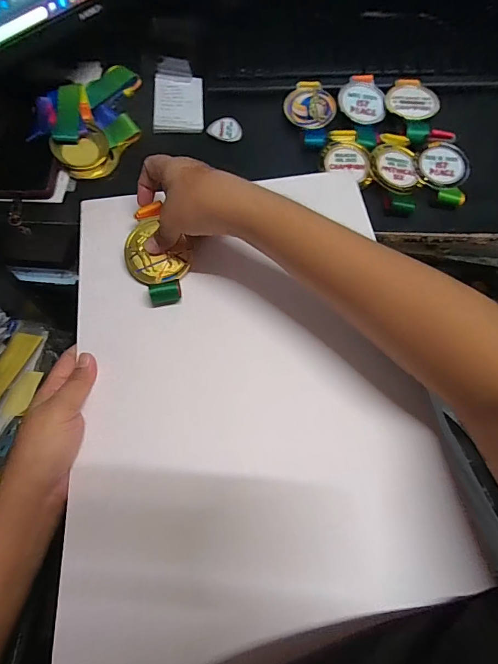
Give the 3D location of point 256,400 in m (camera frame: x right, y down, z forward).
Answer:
(0.006, 0.059, 0.328)

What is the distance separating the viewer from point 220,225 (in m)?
0.294

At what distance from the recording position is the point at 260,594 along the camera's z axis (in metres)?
0.265

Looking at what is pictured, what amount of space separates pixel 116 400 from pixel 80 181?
279 mm

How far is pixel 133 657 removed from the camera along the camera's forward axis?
23.8 centimetres

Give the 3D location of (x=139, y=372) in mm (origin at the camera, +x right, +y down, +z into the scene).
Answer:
(-96, 36, 333)

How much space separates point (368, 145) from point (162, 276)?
284 millimetres

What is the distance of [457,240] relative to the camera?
1.328 feet

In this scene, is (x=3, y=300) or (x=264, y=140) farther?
(x=3, y=300)

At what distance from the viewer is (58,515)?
0.947ft

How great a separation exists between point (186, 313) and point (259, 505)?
176 mm

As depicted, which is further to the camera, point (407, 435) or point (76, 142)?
point (76, 142)

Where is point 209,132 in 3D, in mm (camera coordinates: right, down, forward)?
(-49, -248, 473)

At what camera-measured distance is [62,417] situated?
0.289 meters

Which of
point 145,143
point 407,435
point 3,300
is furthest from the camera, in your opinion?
point 3,300

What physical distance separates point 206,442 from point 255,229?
0.574 ft

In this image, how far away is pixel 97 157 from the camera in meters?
0.451

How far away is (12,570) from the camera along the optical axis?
262mm

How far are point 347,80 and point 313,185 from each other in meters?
0.169

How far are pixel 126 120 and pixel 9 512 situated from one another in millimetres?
431

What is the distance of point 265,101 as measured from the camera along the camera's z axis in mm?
484

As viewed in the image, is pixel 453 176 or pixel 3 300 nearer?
pixel 453 176

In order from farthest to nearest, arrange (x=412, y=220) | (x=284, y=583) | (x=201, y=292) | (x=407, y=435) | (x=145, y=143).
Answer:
1. (x=145, y=143)
2. (x=412, y=220)
3. (x=201, y=292)
4. (x=407, y=435)
5. (x=284, y=583)
